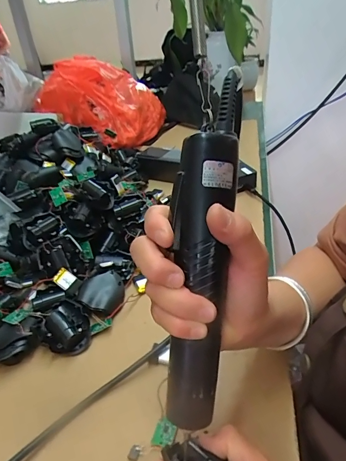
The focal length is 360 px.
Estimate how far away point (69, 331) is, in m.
0.376
